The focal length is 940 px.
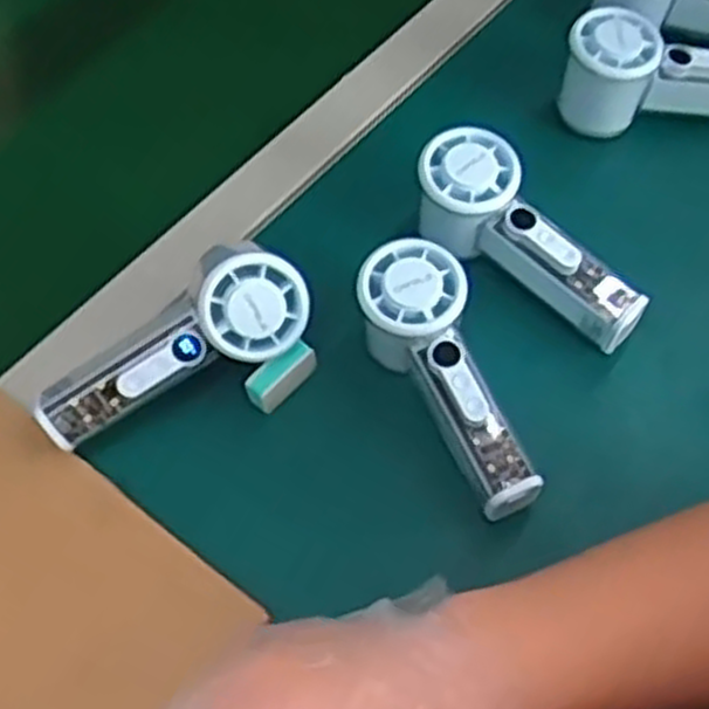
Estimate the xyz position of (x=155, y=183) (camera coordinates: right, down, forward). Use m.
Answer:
(-0.300, -0.257, 1.490)

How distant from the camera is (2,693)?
451 millimetres

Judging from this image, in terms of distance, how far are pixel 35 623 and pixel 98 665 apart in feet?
0.120

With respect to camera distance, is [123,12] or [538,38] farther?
[123,12]

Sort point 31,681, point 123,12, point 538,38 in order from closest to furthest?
point 31,681 → point 538,38 → point 123,12

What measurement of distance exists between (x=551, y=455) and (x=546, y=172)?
0.185m

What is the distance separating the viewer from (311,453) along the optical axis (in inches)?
21.05

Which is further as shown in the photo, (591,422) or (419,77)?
(419,77)

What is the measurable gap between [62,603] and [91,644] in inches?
0.97

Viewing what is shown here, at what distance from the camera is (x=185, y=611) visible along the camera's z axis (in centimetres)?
47.1

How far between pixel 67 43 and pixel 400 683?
3.961ft

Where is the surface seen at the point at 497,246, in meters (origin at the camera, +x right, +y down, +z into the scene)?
(0.082, -0.062, 0.540)

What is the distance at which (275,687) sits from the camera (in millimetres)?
277

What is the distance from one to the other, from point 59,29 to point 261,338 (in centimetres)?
93.9

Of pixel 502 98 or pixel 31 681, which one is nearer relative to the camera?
pixel 31 681

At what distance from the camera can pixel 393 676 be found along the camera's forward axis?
0.283 metres

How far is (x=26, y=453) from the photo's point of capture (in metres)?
0.495

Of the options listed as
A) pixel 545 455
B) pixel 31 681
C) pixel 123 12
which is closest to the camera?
pixel 31 681

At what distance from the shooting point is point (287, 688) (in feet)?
0.907

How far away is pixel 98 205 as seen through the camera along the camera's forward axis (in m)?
1.497

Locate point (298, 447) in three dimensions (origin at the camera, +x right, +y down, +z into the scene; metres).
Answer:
(-0.031, 0.053, 0.535)

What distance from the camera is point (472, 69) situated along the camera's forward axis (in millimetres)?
608

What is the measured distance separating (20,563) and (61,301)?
3.820ft
